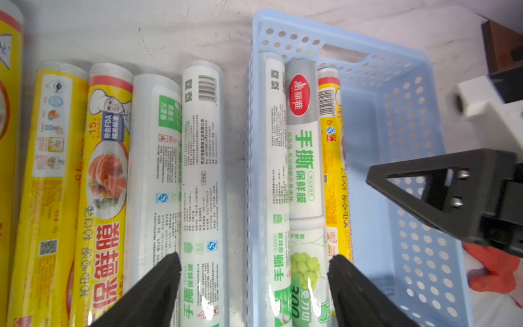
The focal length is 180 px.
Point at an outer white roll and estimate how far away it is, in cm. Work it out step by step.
Pixel: (204, 305)
Endpoints: (181, 194), (225, 193)
Size in pixels = sqrt((225 - 181)^2 + (194 - 193)^2) = 44 px
Actual size: about 4.3 cm
Depth = focal length * actual size / size in pixels = 180 * 4.3 / 44 = 17.6 cm
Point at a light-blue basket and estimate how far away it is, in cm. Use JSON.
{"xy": [409, 258], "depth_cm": 26.1}
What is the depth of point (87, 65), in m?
0.21
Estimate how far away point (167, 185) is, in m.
0.18
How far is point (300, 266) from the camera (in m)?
0.20
